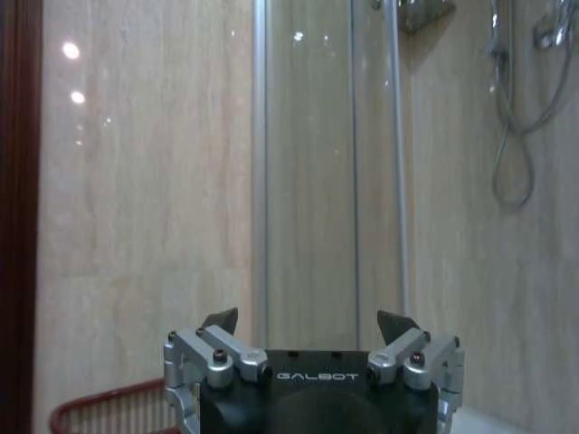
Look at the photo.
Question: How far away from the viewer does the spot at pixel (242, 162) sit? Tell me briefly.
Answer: About 87.1 cm.

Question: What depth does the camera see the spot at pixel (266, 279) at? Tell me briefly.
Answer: Somewhere near 84.6 cm.

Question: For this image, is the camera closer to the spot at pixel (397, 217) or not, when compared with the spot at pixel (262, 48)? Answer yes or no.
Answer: yes

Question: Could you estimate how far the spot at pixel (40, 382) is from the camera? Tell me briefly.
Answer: Roughly 60.0 cm.

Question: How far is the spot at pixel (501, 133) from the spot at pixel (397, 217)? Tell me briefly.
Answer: They're about 83.4 cm apart.

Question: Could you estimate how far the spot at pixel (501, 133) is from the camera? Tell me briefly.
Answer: Close to 110.0 cm.

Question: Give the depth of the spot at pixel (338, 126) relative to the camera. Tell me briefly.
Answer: 63.6 cm from the camera.

